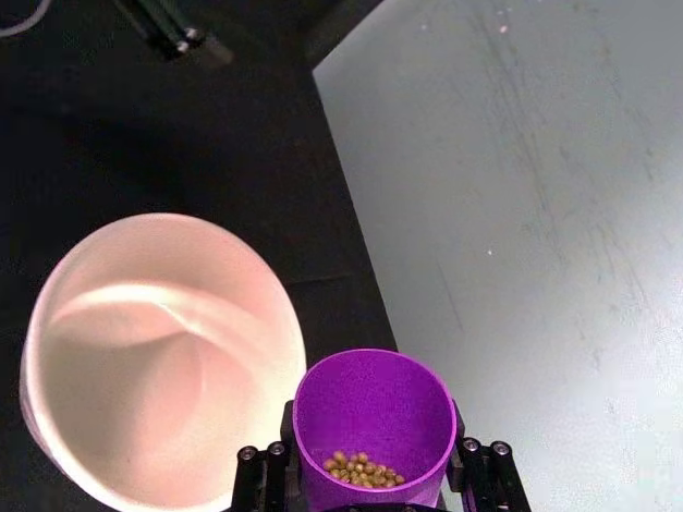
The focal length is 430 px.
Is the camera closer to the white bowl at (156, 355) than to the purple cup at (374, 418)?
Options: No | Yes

No

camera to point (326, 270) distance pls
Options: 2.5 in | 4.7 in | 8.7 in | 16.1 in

16.1 in

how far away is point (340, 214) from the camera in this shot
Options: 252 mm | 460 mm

460 mm

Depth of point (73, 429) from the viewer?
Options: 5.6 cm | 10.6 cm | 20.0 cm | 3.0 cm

20.0 cm

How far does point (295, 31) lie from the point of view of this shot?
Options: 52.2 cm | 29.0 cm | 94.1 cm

52.2 cm

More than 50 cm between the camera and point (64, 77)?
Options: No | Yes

No

